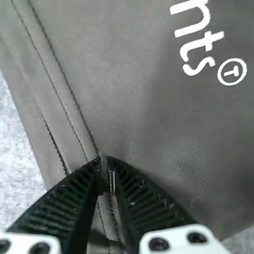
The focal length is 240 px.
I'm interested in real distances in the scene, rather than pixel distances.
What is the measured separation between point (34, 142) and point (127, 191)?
63 millimetres

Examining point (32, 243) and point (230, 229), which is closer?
point (32, 243)

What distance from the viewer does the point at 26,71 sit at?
0.429ft

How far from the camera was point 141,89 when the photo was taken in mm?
135

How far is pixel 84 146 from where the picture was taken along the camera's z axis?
13.9cm

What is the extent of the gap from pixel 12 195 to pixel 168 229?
9.0 centimetres

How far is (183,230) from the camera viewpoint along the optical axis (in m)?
0.089

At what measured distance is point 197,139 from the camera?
14.1 cm

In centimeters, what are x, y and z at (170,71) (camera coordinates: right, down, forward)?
(2.4, -3.0, 13.3)

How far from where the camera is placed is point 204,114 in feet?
0.452

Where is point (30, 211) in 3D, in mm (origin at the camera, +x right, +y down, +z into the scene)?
(-40, 36, 101)

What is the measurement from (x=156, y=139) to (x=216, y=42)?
6.1 cm

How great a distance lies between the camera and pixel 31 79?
131 millimetres

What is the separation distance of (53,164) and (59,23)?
3.09 inches

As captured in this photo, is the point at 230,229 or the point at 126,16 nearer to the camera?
the point at 126,16

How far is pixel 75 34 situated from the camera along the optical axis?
0.421 feet

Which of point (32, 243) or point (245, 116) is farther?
point (245, 116)
